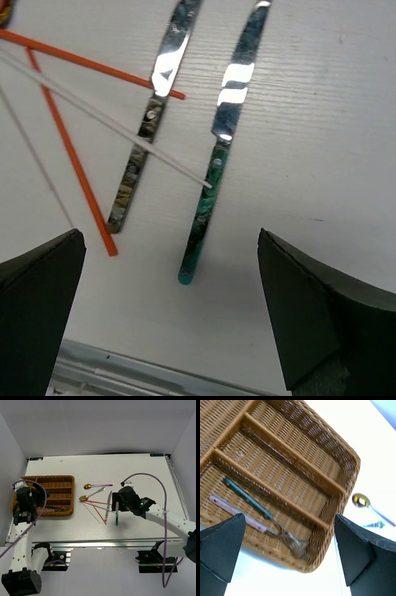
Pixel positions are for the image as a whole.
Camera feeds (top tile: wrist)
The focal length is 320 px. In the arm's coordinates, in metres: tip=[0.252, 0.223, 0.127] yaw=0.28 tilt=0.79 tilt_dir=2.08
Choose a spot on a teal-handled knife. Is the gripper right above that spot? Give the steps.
Teal-handled knife: at (207, 206)
Going straight down, the gripper lands at: (206, 207)
Error right in the image ≈ 0.000 m
Error up in the image ≈ 0.001 m
Image right, in the arm's axes = (cos(yaw), sin(yaw)) = (cos(0.28), sin(0.28)) = (0.961, 0.276)
Image up, in the arm's axes = (-sin(yaw), cos(yaw)) = (-0.276, 0.961)
Move = error right * image right + error up * image up = 0.000 * (0.961, 0.276) + 0.001 * (-0.276, 0.961) = (0.000, 0.001) m
Goal = tip + move = (0.252, 0.223) + (0.000, 0.001) = (0.252, 0.224) m
Length of the move = sqrt(0.000^2 + 0.001^2) = 0.001 m
Lined up (within 0.02 m)? 0.001 < 0.02, so yes
